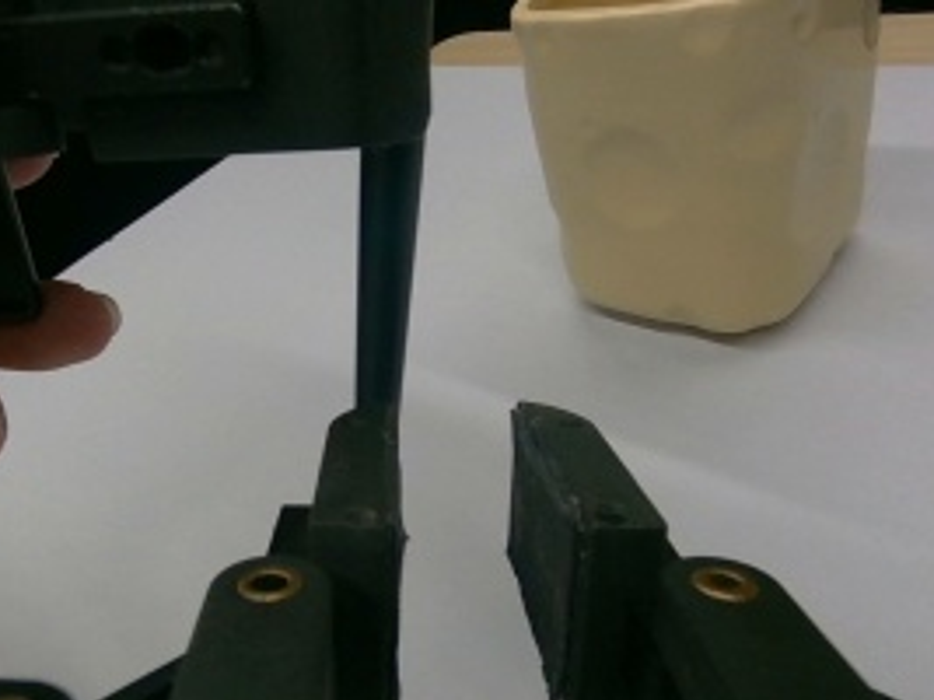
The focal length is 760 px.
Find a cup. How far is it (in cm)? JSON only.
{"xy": [697, 96], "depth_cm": 19.3}
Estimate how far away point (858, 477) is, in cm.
20.1
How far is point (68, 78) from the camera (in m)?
0.077
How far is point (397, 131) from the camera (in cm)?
8.3
